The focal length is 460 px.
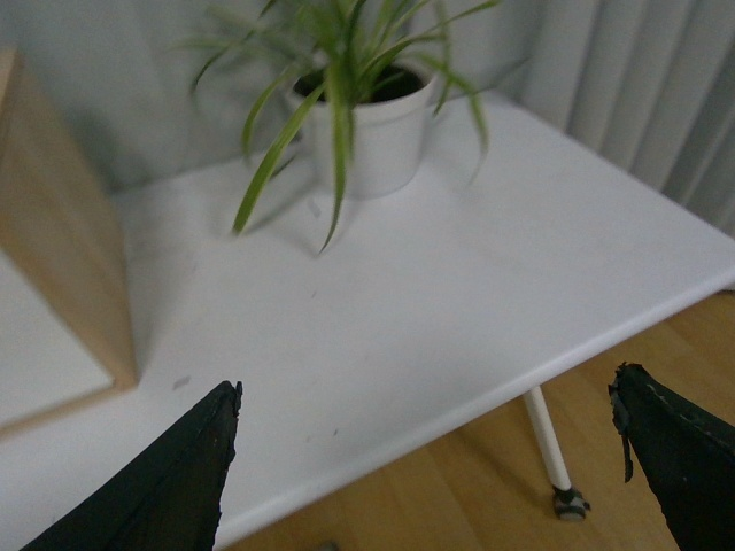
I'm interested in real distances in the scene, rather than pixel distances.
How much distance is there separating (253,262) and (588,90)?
1.991 feet

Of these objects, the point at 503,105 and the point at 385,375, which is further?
the point at 503,105

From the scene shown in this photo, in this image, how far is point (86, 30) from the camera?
45.8 centimetres

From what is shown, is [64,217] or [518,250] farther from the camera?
[518,250]

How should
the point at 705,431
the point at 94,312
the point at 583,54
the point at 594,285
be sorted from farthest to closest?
the point at 583,54
the point at 594,285
the point at 94,312
the point at 705,431

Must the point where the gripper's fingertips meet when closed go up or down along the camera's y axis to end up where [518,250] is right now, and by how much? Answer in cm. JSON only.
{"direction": "up", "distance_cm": 5.6}

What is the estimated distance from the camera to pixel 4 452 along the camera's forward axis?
363 millimetres

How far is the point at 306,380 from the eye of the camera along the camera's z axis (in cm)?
40.3

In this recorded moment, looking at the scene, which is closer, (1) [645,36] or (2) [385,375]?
(2) [385,375]

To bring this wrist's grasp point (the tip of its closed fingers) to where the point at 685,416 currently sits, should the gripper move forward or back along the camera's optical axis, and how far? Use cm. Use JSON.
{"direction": "back", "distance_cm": 2.1}

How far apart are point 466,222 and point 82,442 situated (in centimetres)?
43.9

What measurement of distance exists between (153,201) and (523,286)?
0.461 meters

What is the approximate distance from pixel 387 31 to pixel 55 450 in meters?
0.524

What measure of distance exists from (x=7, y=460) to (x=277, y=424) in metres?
0.212

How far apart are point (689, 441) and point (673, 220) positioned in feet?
1.814

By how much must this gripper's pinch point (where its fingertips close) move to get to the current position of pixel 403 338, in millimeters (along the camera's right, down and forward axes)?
(26, 31, 332)

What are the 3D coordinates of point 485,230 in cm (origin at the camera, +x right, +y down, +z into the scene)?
(13.6, -5.9, 53.1)

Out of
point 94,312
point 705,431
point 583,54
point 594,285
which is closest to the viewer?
point 705,431

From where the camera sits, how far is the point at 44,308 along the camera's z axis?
0.321 meters

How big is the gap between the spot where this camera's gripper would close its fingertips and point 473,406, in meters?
0.304

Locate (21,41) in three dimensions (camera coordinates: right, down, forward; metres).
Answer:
(-0.337, -0.233, 0.441)

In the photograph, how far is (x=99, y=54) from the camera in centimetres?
47.7

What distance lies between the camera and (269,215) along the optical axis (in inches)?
21.96

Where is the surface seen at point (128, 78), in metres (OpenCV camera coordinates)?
(-0.267, -0.226, 0.504)

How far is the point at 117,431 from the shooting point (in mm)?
373

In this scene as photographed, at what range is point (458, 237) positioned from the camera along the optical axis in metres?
0.525

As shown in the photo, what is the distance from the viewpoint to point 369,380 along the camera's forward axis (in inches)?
15.80
